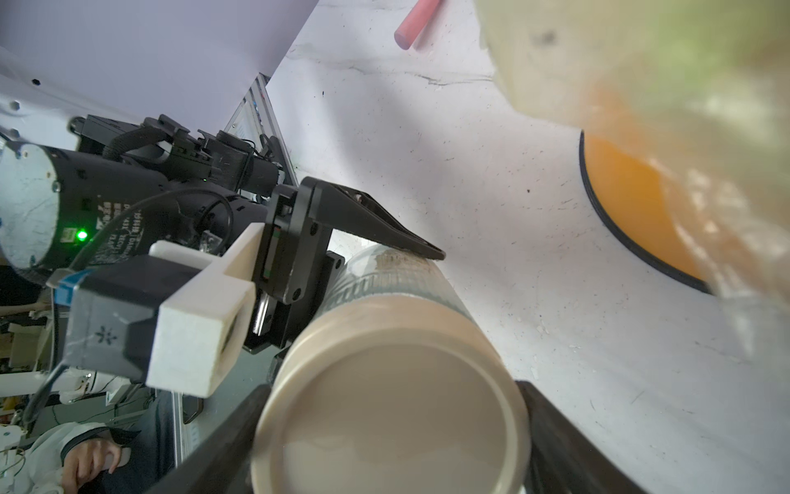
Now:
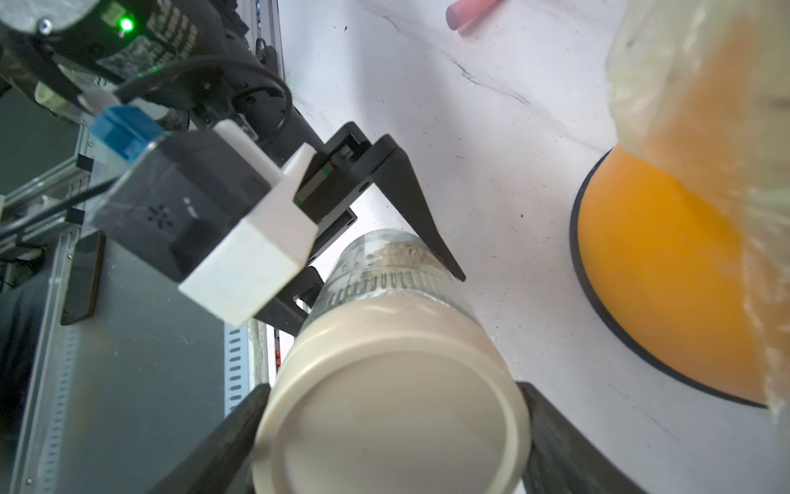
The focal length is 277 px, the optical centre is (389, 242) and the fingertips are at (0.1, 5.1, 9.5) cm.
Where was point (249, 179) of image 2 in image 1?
[176, 275]
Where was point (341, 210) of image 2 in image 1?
[310, 257]
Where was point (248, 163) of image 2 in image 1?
[180, 263]
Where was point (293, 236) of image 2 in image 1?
[219, 299]
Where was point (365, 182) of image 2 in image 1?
[312, 227]
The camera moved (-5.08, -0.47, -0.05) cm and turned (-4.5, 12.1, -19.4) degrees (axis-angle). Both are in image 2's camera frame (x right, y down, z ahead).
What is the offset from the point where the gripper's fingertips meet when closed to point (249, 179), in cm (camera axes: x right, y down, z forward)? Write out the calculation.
In image 1: (176, 275)
Lens distortion: small
Corrected for the turn = (176, 275) rotated by (4.5, -12.1, 19.4) degrees = (68, 158)
Shift in x = 68 - 249 = -181 px
Pixels from centre = 68 - 389 = -321 px
Depth = (focal length · move right - pixels from centre · move ahead) / shift = (277 · (-5.08) - (-321) · (-0.05)) / (-181) = (-1407.16 - 16.05) / (-181) = -1423.21 / (-181) = 7.9 cm
Right of the camera = (x - centre x) · depth / focal length = (249 - 389) · 7.9 / 277 = -4.0 cm
Down from the camera = (y - centre y) · depth / focal length = (179 - 242) · 7.9 / 277 = -1.8 cm
From the fingertips = (right, down, depth) - fingertips = (-4.0, -1.8, 7.9) - (0.1, 5.1, 9.5) = (-4.1, -6.9, -1.6) cm
Is that point where the fingertips would close? no
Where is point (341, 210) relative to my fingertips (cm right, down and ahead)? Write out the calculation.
In image 1: (310, 257)
Lens distortion: small
Corrected for the turn = (310, 257) rotated by (4.5, -12.1, 19.4) degrees = (246, 196)
Shift in x = 246 - 341 = -95 px
Pixels from centre = 246 - 389 = -143 px
Depth = (focal length · move right - pixels from centre · move ahead) / shift = (277 · (-5.08) - (-143) · (-0.05)) / (-95) = (-1407.16 - 7.15) / (-95) = -1414.31 / (-95) = 14.9 cm
Right of the camera = (x - centre x) · depth / focal length = (341 - 389) · 14.9 / 277 = -2.6 cm
Down from the camera = (y - centre y) · depth / focal length = (210 - 242) · 14.9 / 277 = -1.7 cm
From the fingertips = (right, down, depth) - fingertips = (-2.6, -1.7, 14.9) - (0.1, 5.1, 9.5) = (-2.7, -6.8, 5.4) cm
Is that point where the fingertips would close? no
